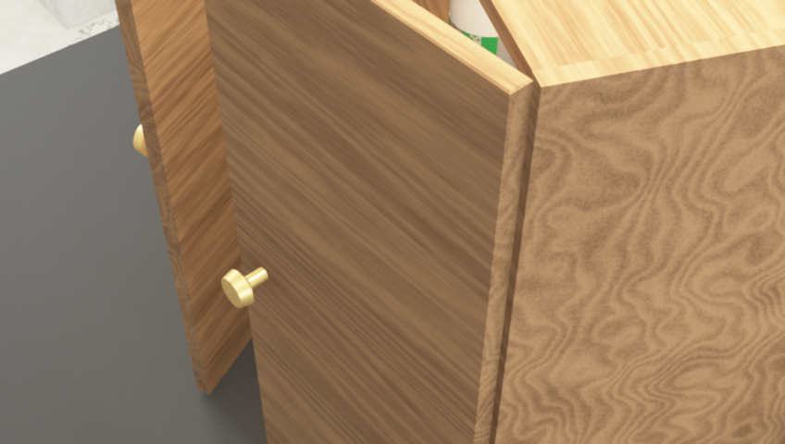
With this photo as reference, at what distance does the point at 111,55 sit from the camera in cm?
142.5

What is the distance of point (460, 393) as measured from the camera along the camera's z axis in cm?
62.5

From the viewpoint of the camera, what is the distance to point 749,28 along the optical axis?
1.589ft

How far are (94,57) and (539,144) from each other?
106.1 centimetres

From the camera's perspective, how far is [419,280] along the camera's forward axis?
59.6cm

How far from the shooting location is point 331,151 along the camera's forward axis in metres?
0.602

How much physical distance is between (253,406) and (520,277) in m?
0.564

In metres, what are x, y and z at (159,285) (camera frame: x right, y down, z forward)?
(-0.245, 0.067, 1.154)

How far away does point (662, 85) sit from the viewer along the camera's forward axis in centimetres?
47.3

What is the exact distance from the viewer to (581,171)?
0.499 meters

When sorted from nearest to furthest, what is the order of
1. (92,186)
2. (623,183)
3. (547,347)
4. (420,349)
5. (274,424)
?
1. (623,183)
2. (547,347)
3. (420,349)
4. (274,424)
5. (92,186)

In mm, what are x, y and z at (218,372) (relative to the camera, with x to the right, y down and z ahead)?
(-167, 145, 1055)

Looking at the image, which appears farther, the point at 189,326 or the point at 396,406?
the point at 189,326

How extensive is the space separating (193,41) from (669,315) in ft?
1.356

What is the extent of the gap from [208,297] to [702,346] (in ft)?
1.602

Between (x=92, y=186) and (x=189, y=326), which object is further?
(x=92, y=186)

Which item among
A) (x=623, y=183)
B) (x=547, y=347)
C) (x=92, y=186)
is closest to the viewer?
(x=623, y=183)

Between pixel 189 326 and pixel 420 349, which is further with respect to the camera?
pixel 189 326

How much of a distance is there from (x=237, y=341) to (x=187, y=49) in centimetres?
35.7

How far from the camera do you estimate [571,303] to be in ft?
1.869

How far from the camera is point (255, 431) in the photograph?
1.029 m

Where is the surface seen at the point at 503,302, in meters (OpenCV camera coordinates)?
(0.057, 0.041, 0.562)
